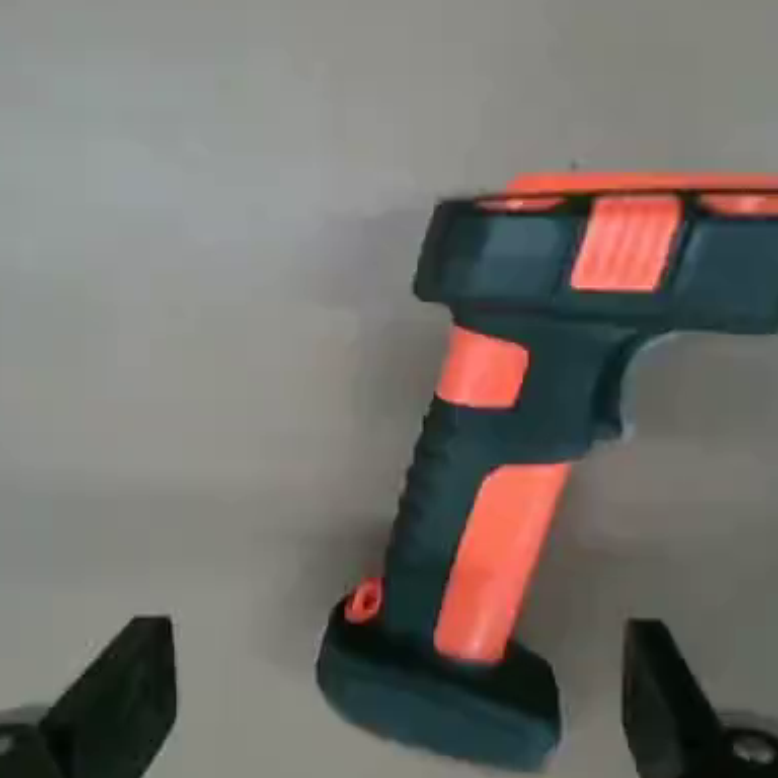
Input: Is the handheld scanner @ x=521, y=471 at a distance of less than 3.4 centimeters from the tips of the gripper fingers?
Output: no
